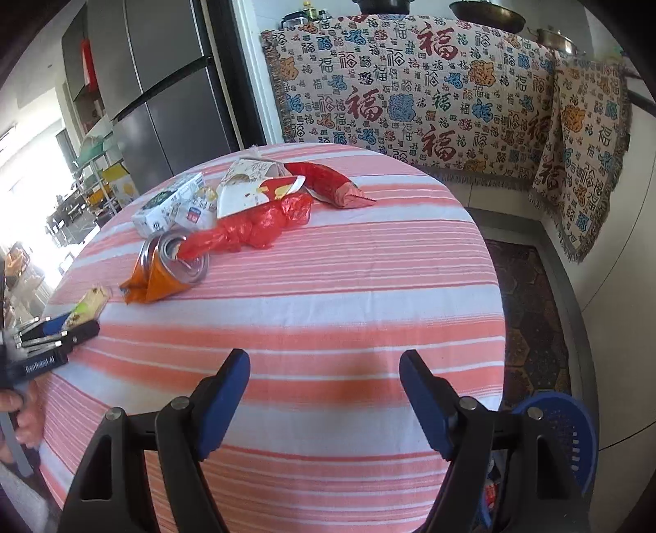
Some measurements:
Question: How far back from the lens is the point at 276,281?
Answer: 19.7 centimeters

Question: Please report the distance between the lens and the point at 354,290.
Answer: 18.0 centimeters

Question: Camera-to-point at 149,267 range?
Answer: 18.3 centimeters

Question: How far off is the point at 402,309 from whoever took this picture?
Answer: 16.4 centimeters

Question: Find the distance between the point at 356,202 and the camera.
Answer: 24.7 centimeters

